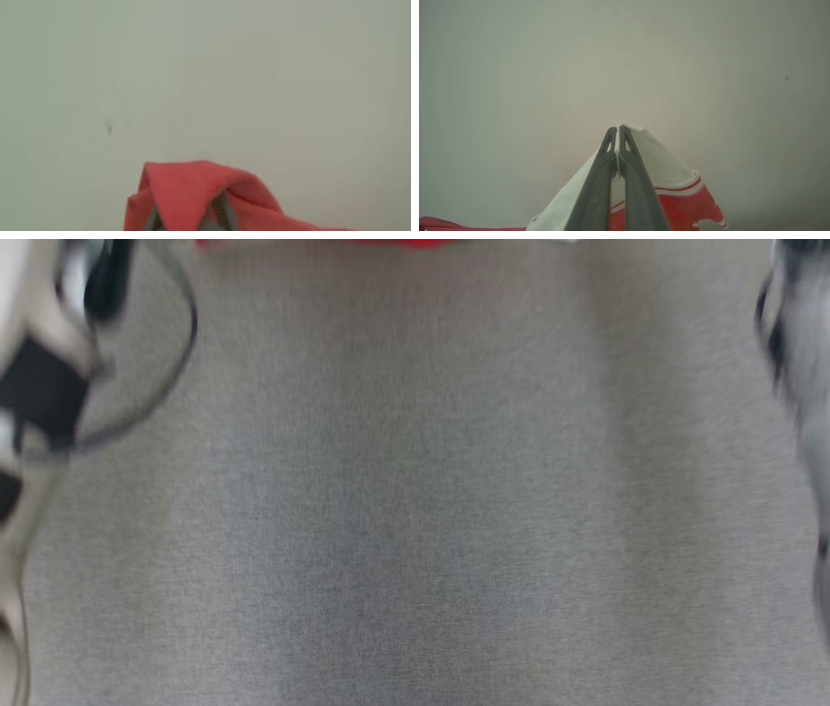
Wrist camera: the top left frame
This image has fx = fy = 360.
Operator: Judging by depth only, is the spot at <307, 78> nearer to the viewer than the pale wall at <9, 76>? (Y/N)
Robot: N
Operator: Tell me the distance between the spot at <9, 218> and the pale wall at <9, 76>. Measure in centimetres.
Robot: 11.7 centimetres
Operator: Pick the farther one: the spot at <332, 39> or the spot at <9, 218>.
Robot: the spot at <332, 39>
